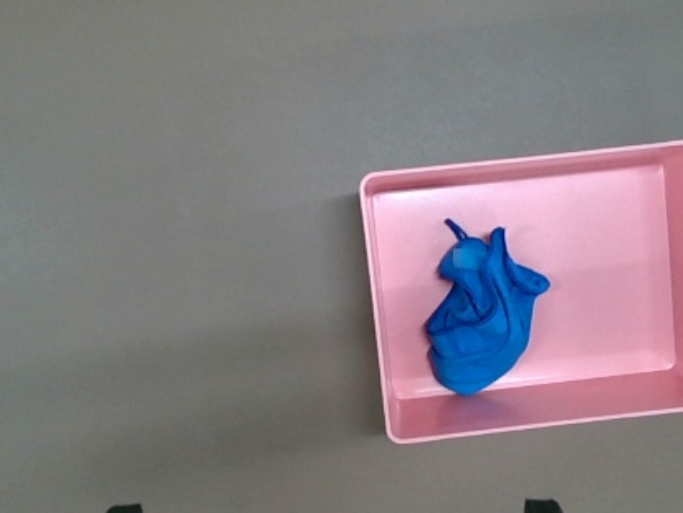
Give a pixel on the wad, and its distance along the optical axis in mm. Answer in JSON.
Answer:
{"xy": [482, 318], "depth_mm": 611}

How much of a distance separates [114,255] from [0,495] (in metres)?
0.287

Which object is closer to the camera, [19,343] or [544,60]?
[544,60]

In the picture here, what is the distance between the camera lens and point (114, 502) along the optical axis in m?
0.680

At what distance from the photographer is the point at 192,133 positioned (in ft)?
2.136

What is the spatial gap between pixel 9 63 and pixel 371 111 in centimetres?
36.2

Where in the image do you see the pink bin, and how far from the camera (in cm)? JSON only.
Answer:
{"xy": [622, 278], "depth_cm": 64.1}

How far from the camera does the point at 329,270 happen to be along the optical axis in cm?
65.4

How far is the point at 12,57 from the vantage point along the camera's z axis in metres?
0.655

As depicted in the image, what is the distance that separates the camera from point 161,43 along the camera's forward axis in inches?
25.48

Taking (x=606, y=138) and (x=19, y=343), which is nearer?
(x=606, y=138)

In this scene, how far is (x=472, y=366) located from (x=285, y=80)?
0.339 m

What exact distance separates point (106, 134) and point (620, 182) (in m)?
0.519

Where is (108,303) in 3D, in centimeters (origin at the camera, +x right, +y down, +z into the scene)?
(-23.8, 4.9, 66.6)

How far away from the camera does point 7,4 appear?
2.138ft

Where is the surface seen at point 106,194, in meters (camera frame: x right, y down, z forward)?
(-0.235, -0.062, 0.659)

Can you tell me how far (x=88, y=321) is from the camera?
66.8 centimetres

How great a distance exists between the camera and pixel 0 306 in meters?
0.671
